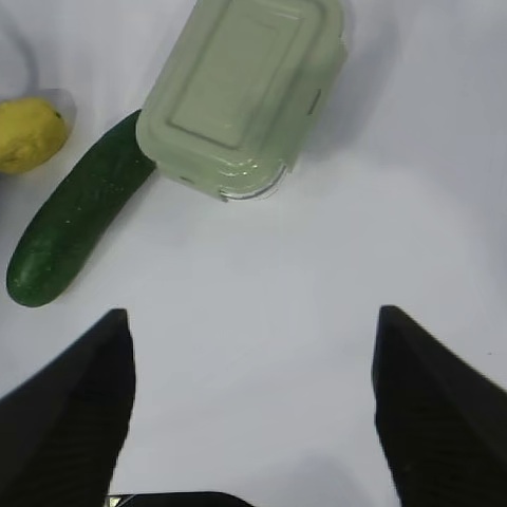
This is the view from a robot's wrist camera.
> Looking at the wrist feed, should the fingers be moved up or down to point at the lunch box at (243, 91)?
up
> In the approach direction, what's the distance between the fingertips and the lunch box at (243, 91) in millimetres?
about 219 mm
